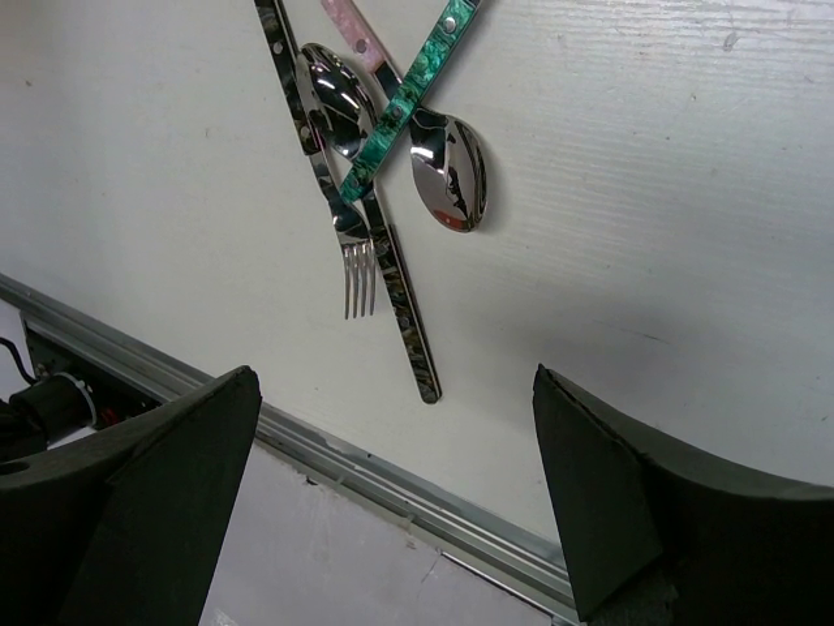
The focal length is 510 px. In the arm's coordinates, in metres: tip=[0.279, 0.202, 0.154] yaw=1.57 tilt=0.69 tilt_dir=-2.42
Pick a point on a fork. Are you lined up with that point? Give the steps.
Fork: at (348, 222)
Where the gripper would land if lowered straight down: (536, 263)
Error right in the image ~ -0.113 m
Error up in the image ~ 0.011 m
Image right, in the arm's axes = (cos(yaw), sin(yaw)) = (cos(1.57), sin(1.57)) = (0.001, 1.000)
Image up, in the arm's axes = (-sin(yaw), cos(yaw)) = (-1.000, 0.001)
Move = error right * image right + error up * image up = -0.113 * (0.001, 1.000) + 0.011 * (-1.000, 0.001) = (-0.011, -0.113) m
Target = tip + move = (0.279, 0.202) + (-0.011, -0.113) = (0.268, 0.089) m
Distance to move = sqrt((-0.011)**2 + (-0.113)**2) = 0.114 m
Lined up (within 0.02 m)? 0.114 >= 0.02, so no
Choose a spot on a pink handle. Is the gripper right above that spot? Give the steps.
Pink handle: at (360, 31)
Where the gripper would land if lowered straight down: (536, 263)
Error right in the image ~ -0.096 m
Error up in the image ~ 0.110 m
Image right, in the arm's axes = (cos(yaw), sin(yaw)) = (cos(1.57), sin(1.57)) = (0.001, 1.000)
Image up, in the arm's axes = (-sin(yaw), cos(yaw)) = (-1.000, 0.001)
Move = error right * image right + error up * image up = -0.096 * (0.001, 1.000) + 0.110 * (-1.000, 0.001) = (-0.110, -0.096) m
Target = tip + move = (0.279, 0.202) + (-0.110, -0.096) = (0.169, 0.106) m
Distance to move = sqrt((-0.110)**2 + (-0.096)**2) = 0.146 m
Lined up (within 0.02 m)? 0.146 >= 0.02, so no
